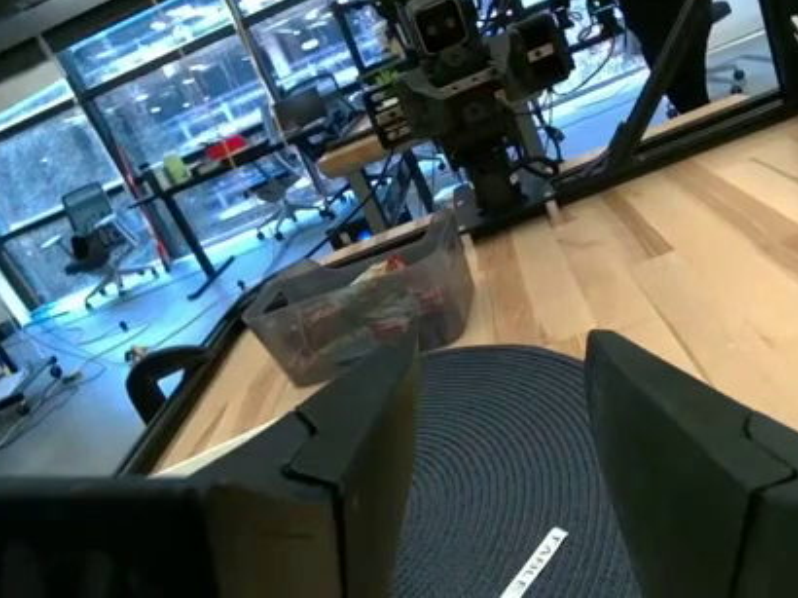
vertical offset, wrist-cam image, gripper line to the white stick located at (536, 560)
Roughly is fine.
=> Down by 189 mm.
How much farther forward along the tool axis is the white stick located at (536, 560) than the fingertips? Roughly is fine.
=> About 140 mm.
Which way should the end effector shift to line up with the white stick located at (536, 560), left or right?
=> Right.
